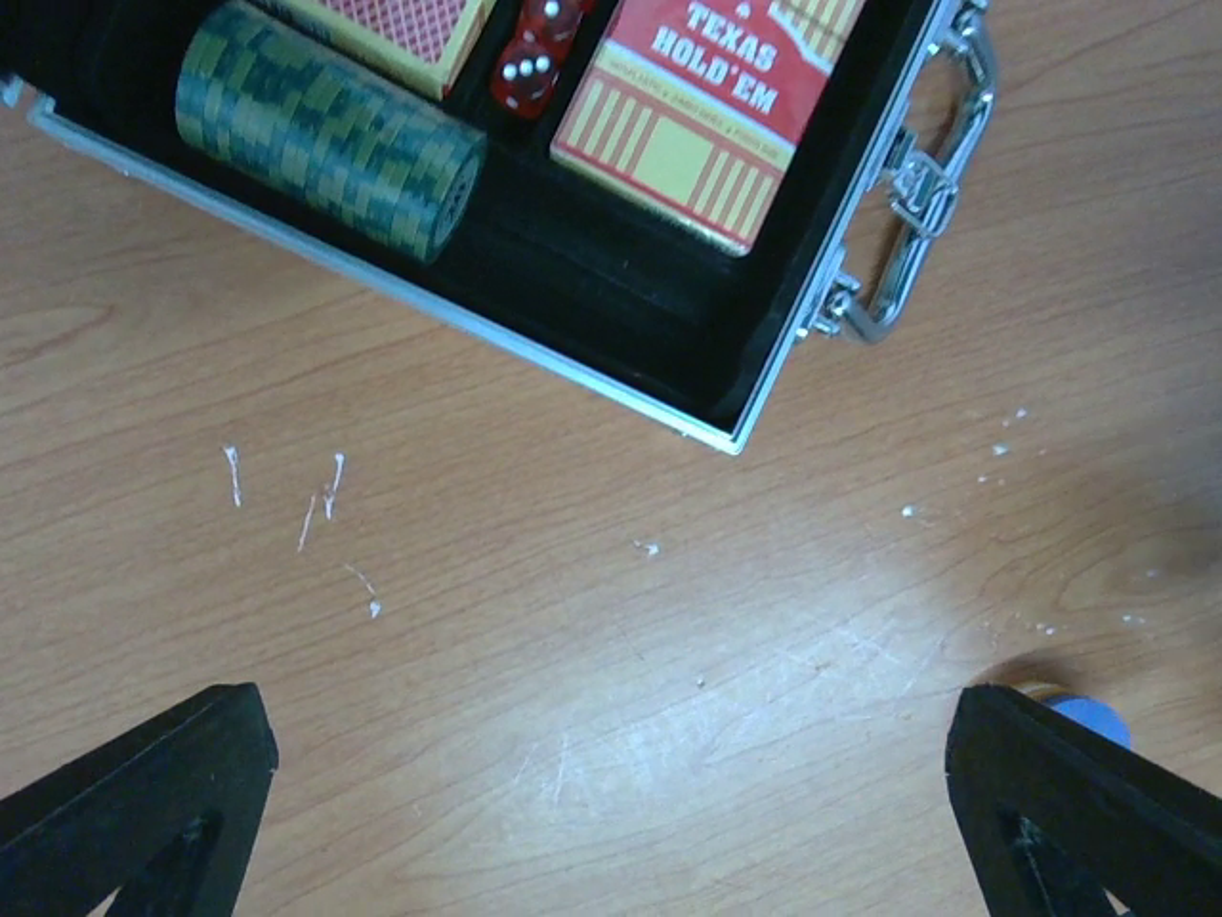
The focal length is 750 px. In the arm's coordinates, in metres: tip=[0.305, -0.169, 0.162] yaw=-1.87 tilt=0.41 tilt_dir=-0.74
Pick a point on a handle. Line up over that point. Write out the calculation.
Handle: at (923, 195)
Going straight down, the gripper lands at: (526, 538)
Error right in the image ≈ 0.125 m
Error up in the image ≈ 0.109 m
Image right, in the arm's axes = (cos(yaw), sin(yaw)) = (cos(-1.87), sin(-1.87)) = (-0.295, -0.956)
Image up, in the arm's axes = (-sin(yaw), cos(yaw)) = (0.956, -0.295)
Move = error right · image right + error up · image up = 0.125 · (-0.295, -0.956) + 0.109 · (0.956, -0.295) = (0.067, -0.152) m
Target = tip + move = (0.305, -0.169) + (0.067, -0.152) = (0.372, -0.321) m
Length of the move = √(0.067² + (-0.152)²) = 0.166 m
Lined up before moving (within 0.02 m)? 0.166 ≥ 0.02, so no
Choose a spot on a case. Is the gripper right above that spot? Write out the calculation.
Case: at (558, 272)
Going straight down, the gripper lands at: (526, 538)
Error right in the image ≈ 0.011 m
Error up in the image ≈ 0.084 m
Image right, in the arm's axes = (cos(yaw), sin(yaw)) = (cos(-1.87), sin(-1.87)) = (-0.295, -0.956)
Image up, in the arm's axes = (-sin(yaw), cos(yaw)) = (0.956, -0.295)
Move = error right · image right + error up · image up = 0.011 · (-0.295, -0.956) + 0.084 · (0.956, -0.295) = (0.077, -0.035) m
Target = tip + move = (0.305, -0.169) + (0.077, -0.035) = (0.382, -0.204) m
Length of the move = √(0.077² + (-0.035)²) = 0.085 m
Lined up (within 0.02 m)? 0.085 ≥ 0.02, so no
